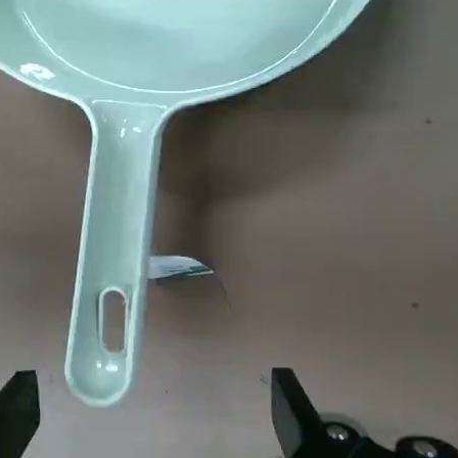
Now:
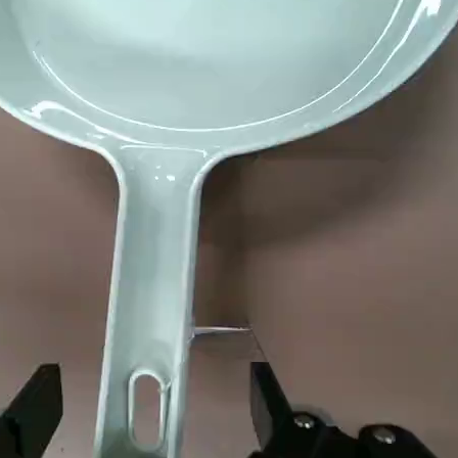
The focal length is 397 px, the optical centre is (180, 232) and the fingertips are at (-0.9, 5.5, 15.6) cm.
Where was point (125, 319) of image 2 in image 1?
[96, 249]
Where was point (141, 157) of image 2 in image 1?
[111, 110]
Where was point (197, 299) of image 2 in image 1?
[163, 238]
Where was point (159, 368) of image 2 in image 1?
[124, 286]
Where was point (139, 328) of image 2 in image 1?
[108, 258]
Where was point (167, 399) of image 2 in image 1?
[129, 310]
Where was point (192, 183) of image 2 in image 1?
[152, 129]
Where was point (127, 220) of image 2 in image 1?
[97, 162]
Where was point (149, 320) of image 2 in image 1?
[116, 251]
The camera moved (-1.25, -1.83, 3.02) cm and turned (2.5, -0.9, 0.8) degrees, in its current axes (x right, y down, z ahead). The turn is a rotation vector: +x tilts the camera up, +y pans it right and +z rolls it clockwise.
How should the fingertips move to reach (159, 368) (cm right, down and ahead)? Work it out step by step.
In image 1: (124, 286)
Lens distortion: small
With the camera's turn undone = (124, 286) rotated by (-2.5, 0.9, -0.8) degrees = (131, 304)
Disparity in y = 304 - 368 = -64 px
Pixels from centre = 304 - 232 = 72 px
Depth = (focal length * move down - pixels from centre * move ahead) / disparity = (397 * (-1.83) - 72 * 3.02) / (-64) = (-726.51 - 217.44) / (-64) = -943.95 / (-64) = 14.7 cm
Right of the camera = (x - centre x) * depth / focal length = (159 - 180) * 14.7 / 397 = -0.8 cm
Down from the camera = (y - centre y) * depth / focal length = (368 - 232) * 14.7 / 397 = 5.0 cm
Offset = (right, down, depth) - fingertips = (-0.8, 5.0, 14.7) - (-0.9, 5.5, 15.6) = (0.1, -0.5, -0.9) cm
If I closed now, would that point be between the fingertips? yes
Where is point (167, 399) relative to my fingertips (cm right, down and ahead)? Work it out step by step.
In image 1: (129, 310)
Lens distortion: small
With the camera's turn undone = (129, 310) rotated by (-2.5, 0.9, -0.8) degrees = (136, 329)
Disparity in y = 329 - 399 = -70 px
Pixels from centre = 329 - 232 = 97 px
Depth = (focal length * move down - pixels from centre * move ahead) / disparity = (397 * (-1.83) - 97 * 3.02) / (-70) = (-726.51 - 292.94) / (-70) = -1019.45 / (-70) = 14.6 cm
Right of the camera = (x - centre x) * depth / focal length = (167 - 180) * 14.6 / 397 = -0.5 cm
Down from the camera = (y - centre y) * depth / focal length = (399 - 232) * 14.6 / 397 = 6.1 cm
Offset = (right, down, depth) - fingertips = (-0.5, 6.1, 14.6) - (-0.9, 5.5, 15.6) = (0.4, 0.6, -1.0) cm
If I closed now, would that point be between the fingertips? yes
